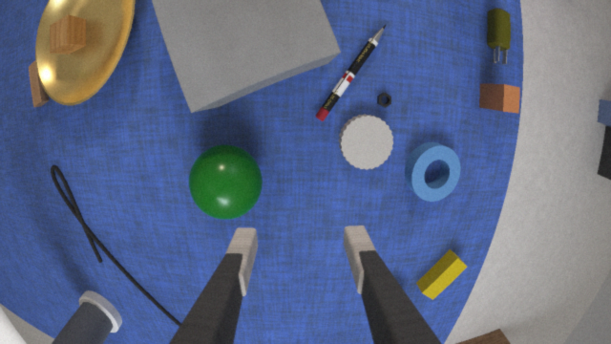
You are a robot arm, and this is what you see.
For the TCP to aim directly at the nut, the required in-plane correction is 3.4 in to the right and 2.3 in up.
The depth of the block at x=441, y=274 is 11.2 in.
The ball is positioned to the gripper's left.
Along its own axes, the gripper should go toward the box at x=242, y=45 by 1.5 in to the left and 3.7 in up.
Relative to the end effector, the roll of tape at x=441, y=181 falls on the right.
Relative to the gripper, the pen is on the right.
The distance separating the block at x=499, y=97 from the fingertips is 9.8 in.
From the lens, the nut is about 9.4 in away.
